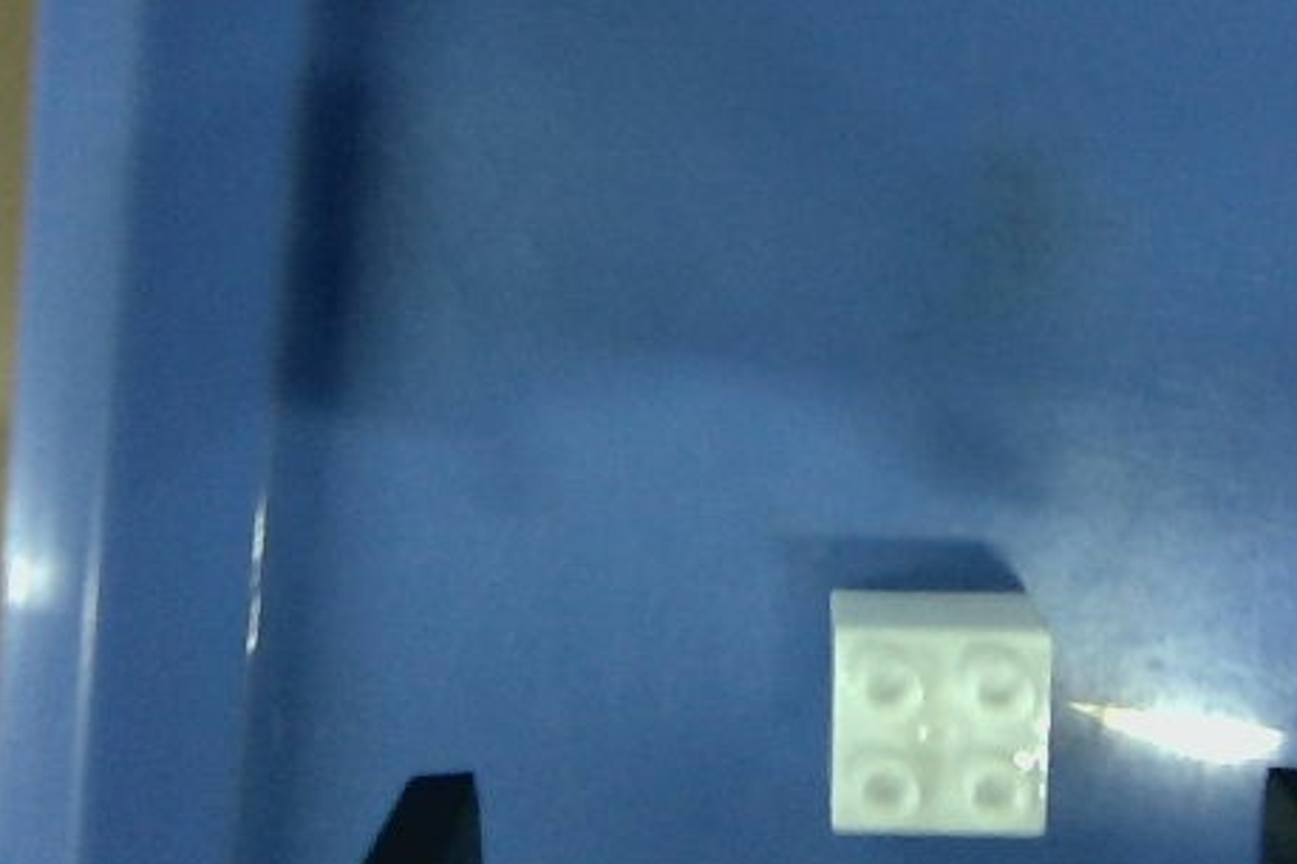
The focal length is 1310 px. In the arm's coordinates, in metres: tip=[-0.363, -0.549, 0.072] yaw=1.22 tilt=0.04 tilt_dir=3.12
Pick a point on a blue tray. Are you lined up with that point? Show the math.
Blue tray: pixel (700, 137)
Where the gripper would land: (857, 643)
Gap right in the image ~ -0.026 m
Gap up in the image ~ 0.085 m
Image right, in the arm's axes = (cos(yaw), sin(yaw)) = (cos(1.22), sin(1.22)) = (0.344, 0.939)
Image up, in the arm's axes = (-sin(yaw), cos(yaw)) = (-0.939, 0.344)
Move = gap right * image right + gap up * image up = -0.026 * (0.344, 0.939) + 0.085 * (-0.939, 0.344) = (-0.089, 0.005) m
Target = tip + move = (-0.363, -0.549) + (-0.089, 0.005) = (-0.452, -0.544) m
Length of the move = sqrt((-0.089)**2 + 0.005**2) = 0.089 m
Lined up (within 0.02 m)? 0.089 >= 0.02, so no
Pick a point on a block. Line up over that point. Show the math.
Block: pixel (941, 675)
Where the gripper would land: (857, 643)
Gap right in the image ~ 0.013 m
Gap up in the image ~ -0.005 m
Image right, in the arm's axes = (cos(yaw), sin(yaw)) = (cos(1.22), sin(1.22)) = (0.344, 0.939)
Image up, in the arm's axes = (-sin(yaw), cos(yaw)) = (-0.939, 0.344)
Move = gap right * image right + gap up * image up = 0.013 * (0.344, 0.939) + (-0.005) * (-0.939, 0.344) = (0.009, 0.010) m
Target = tip + move = (-0.363, -0.549) + (0.009, 0.010) = (-0.354, -0.539) m
Length of the move = sqrt(0.009**2 + 0.010**2) = 0.013 m
Lined up before moving (within 0.02 m)? 0.013 < 0.02, so yes
